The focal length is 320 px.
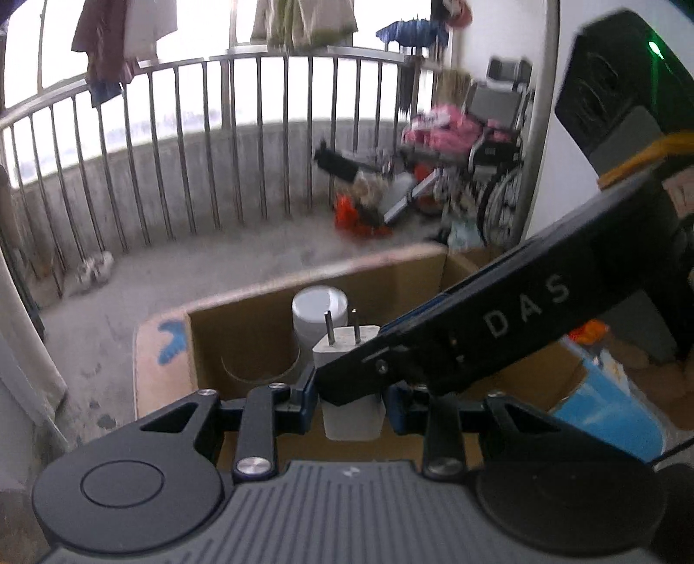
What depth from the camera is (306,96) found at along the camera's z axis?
1.58 metres

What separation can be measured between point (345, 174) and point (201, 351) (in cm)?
122.0

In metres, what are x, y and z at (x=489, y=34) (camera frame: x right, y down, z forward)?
(0.885, -1.669, 1.426)

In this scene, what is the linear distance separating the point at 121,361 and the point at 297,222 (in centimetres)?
127.0

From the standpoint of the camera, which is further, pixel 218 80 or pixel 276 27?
pixel 218 80

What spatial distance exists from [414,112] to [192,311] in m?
2.08

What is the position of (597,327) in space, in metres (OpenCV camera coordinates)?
(0.967, 0.129, 0.998)

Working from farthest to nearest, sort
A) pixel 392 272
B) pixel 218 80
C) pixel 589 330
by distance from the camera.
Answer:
pixel 218 80
pixel 589 330
pixel 392 272

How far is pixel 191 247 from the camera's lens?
1.58 metres

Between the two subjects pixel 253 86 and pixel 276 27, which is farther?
pixel 253 86

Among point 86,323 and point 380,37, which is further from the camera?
point 380,37

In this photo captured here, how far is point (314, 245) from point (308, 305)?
4.581ft

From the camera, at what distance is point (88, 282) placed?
1223 mm

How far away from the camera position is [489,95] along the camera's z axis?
143.6 centimetres

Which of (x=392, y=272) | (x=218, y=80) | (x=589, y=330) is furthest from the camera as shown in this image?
(x=218, y=80)

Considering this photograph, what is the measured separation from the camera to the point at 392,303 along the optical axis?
1.264 ft

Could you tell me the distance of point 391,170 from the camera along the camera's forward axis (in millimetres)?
1549

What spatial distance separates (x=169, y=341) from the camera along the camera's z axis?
383 mm

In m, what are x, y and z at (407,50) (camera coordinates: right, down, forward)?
(0.356, -1.548, 1.592)

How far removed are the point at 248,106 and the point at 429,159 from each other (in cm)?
100.7

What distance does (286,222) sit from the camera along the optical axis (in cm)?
186.9

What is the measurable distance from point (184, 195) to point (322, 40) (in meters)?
1.11

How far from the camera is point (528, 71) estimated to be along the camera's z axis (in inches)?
49.91
